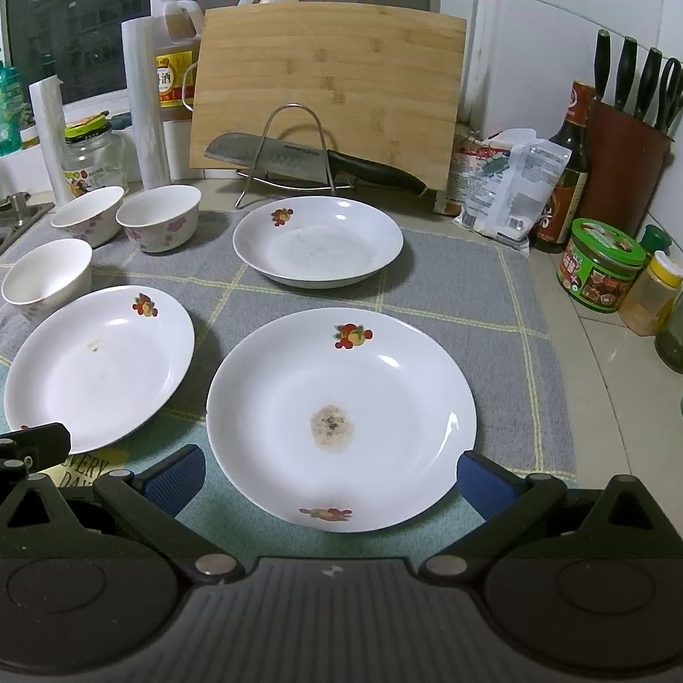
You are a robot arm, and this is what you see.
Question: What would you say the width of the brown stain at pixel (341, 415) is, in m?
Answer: In reality, the brown stain at pixel (341, 415) is 0.029 m wide.

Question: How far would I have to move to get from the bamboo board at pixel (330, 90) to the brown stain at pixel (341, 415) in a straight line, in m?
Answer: From the bamboo board at pixel (330, 90) to the brown stain at pixel (341, 415) it is 0.405 m.

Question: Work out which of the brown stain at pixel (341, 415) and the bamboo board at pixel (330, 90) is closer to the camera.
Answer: In this photo, of the brown stain at pixel (341, 415) and the bamboo board at pixel (330, 90), the one closer to the camera is the brown stain.

